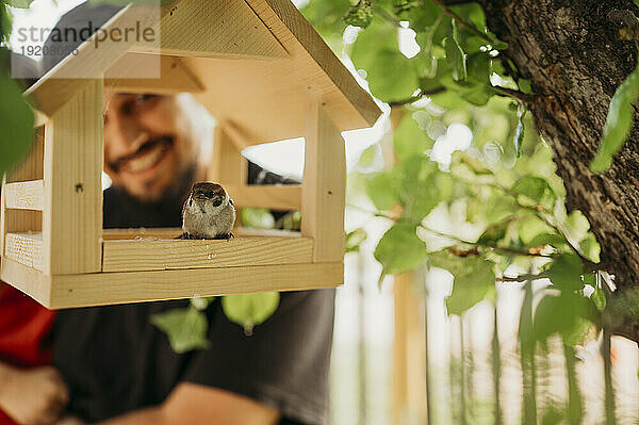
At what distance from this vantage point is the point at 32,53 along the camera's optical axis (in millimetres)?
664

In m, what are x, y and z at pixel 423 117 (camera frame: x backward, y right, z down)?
(-0.78, 0.15, -0.14)

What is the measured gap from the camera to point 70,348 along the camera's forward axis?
1.24m

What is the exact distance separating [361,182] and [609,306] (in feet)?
2.42

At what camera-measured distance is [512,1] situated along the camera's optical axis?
501 millimetres

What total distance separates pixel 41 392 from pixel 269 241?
0.91 m

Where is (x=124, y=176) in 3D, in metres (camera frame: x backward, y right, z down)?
(-1.03, -0.37, -0.07)

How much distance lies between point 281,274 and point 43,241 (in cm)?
22

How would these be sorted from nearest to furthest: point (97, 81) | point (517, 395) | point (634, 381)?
point (97, 81), point (634, 381), point (517, 395)

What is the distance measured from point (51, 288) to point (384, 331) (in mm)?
1388

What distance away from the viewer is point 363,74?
0.66m

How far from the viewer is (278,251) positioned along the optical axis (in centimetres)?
56

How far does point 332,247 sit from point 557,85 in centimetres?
28

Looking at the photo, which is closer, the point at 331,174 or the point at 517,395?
the point at 331,174

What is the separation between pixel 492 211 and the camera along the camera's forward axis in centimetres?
63

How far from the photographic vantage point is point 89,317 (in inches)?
49.5

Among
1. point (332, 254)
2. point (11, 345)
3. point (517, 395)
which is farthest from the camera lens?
point (11, 345)

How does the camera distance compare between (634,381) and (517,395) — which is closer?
(634,381)

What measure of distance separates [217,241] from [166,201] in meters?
0.74

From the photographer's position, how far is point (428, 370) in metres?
1.43

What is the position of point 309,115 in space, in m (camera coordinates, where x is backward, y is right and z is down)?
(-0.61, -0.01, -0.11)

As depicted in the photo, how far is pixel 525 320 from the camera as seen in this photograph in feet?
0.86

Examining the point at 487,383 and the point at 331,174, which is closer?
the point at 331,174
